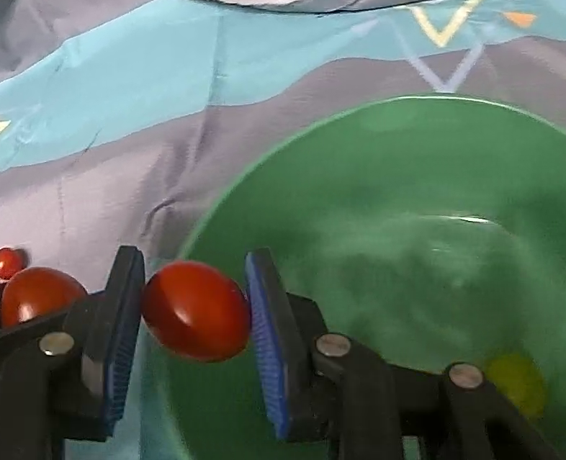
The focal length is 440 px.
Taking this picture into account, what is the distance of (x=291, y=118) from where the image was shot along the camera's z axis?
0.318 meters

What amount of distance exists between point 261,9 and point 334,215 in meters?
0.307

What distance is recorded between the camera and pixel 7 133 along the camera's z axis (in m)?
0.467

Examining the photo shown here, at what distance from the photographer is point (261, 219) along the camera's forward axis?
222mm

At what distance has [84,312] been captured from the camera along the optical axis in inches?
3.55

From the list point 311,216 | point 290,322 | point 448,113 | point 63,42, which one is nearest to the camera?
point 290,322

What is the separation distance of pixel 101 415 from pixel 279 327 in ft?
0.130

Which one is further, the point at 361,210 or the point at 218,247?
the point at 361,210

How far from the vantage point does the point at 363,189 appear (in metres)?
0.239

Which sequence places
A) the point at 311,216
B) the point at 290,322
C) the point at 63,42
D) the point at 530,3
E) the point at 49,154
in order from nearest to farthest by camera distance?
the point at 290,322, the point at 311,216, the point at 530,3, the point at 49,154, the point at 63,42

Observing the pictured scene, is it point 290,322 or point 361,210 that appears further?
point 361,210

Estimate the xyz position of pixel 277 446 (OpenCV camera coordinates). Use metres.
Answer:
(0.002, 0.098, 0.183)

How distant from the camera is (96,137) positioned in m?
0.396

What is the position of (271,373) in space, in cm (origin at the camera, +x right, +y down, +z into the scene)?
(-0.1, 2.9, 8.5)

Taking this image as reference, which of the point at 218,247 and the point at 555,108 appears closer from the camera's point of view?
the point at 218,247

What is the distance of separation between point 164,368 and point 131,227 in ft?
0.528

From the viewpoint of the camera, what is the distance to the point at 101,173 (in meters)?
0.327

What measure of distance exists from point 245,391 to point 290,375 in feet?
0.407

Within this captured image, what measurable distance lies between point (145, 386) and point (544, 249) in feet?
0.704

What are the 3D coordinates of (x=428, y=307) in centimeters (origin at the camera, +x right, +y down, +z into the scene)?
(7.7, 4.3, 22.4)

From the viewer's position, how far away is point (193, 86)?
0.396 m

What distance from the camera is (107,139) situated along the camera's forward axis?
38.4 cm

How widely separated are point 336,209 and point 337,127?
4.8 cm
